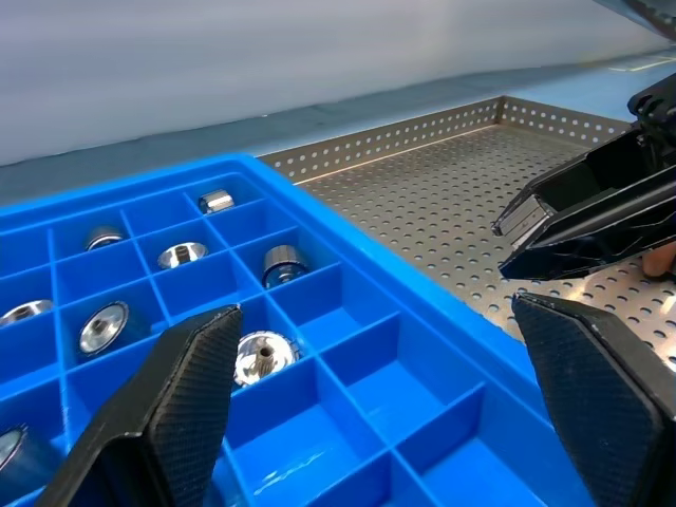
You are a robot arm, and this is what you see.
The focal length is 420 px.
From the camera's viewpoint, the closer of pixel (35,339) and pixel (588,357) is pixel (588,357).
The camera depth at pixel (269,101) is 62 centimeters.
Pixel (620,220) lies at roughly 13 centimeters from the camera.
The image puts pixel (369,382) at a depth of 22 centimeters.
Pixel (35,339) and pixel (620,220) are 28 centimeters apart.
